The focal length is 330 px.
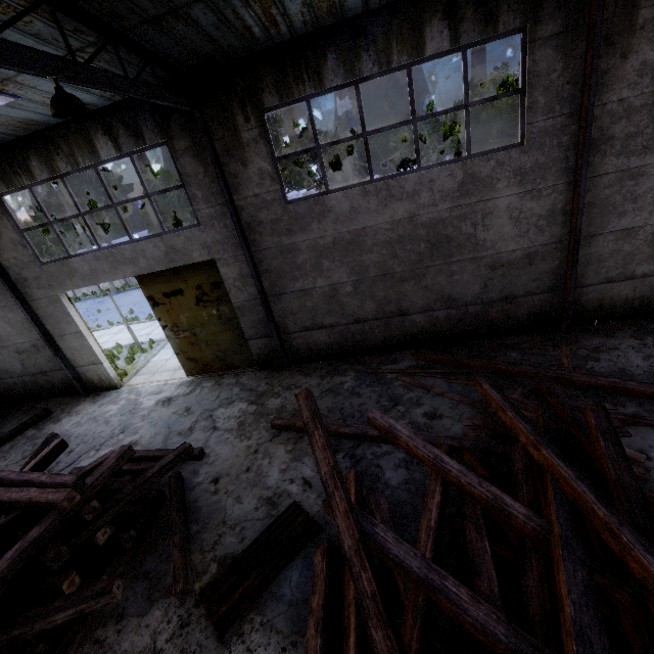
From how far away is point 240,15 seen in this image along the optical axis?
18.5 ft

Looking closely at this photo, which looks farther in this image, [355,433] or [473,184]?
[473,184]

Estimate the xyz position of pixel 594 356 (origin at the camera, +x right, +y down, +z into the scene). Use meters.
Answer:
(6.37, 0.69, 7.80)

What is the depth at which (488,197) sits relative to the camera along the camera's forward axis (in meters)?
7.70

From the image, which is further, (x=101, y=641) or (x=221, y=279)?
(x=221, y=279)

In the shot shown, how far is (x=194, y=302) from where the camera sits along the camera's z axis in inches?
403

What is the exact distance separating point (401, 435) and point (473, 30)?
7793 millimetres

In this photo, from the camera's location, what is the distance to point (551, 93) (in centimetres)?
667

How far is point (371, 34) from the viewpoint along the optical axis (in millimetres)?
6566

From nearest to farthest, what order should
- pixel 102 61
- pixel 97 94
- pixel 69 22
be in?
pixel 69 22, pixel 102 61, pixel 97 94

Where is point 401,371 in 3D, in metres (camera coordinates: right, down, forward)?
(2.01, 1.21, 8.89)

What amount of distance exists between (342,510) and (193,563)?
3.49 metres

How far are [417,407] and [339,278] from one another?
394 cm

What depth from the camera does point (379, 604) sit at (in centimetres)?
340

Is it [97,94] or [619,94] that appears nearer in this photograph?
[619,94]

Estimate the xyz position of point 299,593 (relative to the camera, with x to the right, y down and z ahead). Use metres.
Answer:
(-0.41, 3.98, 4.89)

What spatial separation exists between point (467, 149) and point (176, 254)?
794 cm

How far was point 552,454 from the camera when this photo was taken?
4.36 m

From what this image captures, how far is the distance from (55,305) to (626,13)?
15.9 meters

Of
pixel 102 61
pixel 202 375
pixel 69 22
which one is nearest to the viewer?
pixel 69 22

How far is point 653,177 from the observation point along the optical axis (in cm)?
713

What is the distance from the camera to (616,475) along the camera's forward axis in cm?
403

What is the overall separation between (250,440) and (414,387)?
14.1 feet
